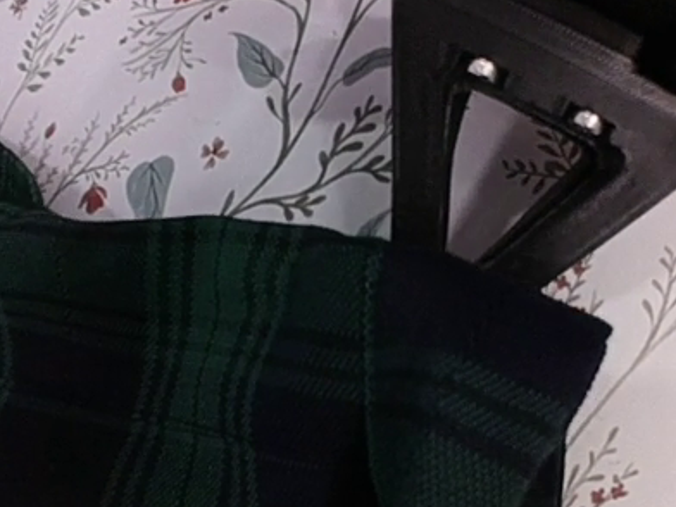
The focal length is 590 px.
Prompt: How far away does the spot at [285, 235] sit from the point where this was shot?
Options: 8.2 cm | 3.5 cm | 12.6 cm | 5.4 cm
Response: 12.6 cm

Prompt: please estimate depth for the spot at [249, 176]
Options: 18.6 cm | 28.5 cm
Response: 18.6 cm

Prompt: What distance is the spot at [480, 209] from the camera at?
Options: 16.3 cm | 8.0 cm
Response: 16.3 cm

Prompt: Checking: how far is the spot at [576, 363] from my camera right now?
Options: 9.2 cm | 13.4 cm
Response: 9.2 cm

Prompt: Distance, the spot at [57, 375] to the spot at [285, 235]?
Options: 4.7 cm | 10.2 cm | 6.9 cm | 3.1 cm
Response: 6.9 cm

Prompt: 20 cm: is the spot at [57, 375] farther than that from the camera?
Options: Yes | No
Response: No

